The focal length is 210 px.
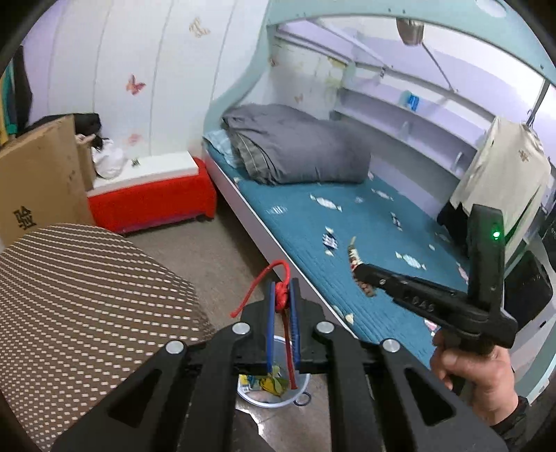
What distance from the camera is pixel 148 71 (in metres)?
0.799

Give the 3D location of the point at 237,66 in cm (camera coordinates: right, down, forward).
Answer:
(-28.0, -109.7, 107.6)

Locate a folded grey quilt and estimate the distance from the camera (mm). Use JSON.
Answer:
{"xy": [295, 146], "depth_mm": 1008}

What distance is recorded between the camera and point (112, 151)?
2.825ft

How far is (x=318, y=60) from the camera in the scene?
1287 mm

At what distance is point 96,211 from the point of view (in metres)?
0.833

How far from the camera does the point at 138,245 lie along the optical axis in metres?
1.085

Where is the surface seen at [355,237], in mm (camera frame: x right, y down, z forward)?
(323, 24, 873)

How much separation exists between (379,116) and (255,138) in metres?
1.088

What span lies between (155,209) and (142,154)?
430 mm

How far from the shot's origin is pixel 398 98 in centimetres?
119.1

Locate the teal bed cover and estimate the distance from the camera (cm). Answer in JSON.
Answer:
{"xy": [305, 226], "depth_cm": 86.1}

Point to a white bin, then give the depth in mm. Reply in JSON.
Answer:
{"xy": [278, 396], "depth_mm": 646}

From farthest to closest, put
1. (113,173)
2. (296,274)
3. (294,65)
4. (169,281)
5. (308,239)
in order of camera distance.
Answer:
(294,65), (113,173), (308,239), (296,274), (169,281)

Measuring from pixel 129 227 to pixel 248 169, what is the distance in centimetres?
78.6

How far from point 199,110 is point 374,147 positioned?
1358mm

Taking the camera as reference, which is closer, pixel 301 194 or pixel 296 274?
pixel 296 274

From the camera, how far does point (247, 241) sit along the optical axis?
133.4 cm

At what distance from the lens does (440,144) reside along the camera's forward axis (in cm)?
104.1

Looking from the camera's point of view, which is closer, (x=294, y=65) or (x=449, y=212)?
(x=449, y=212)

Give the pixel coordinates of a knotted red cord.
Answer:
(281, 295)
